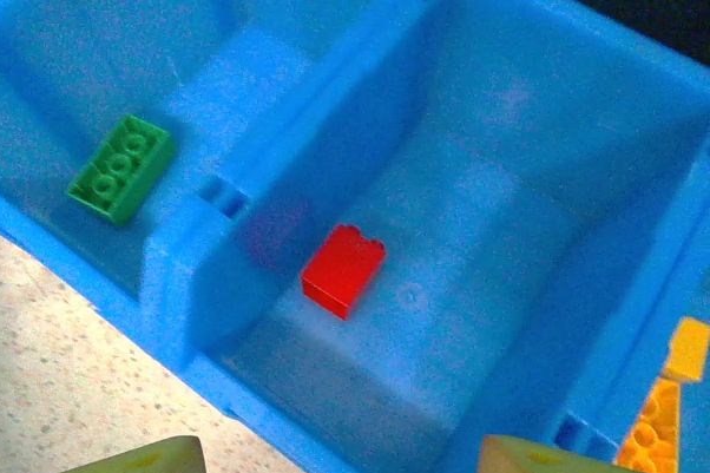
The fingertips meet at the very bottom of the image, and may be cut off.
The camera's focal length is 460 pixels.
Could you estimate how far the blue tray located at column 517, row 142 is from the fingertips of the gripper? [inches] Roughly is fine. 10 in
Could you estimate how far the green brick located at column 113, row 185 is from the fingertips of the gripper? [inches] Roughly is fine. 10 in
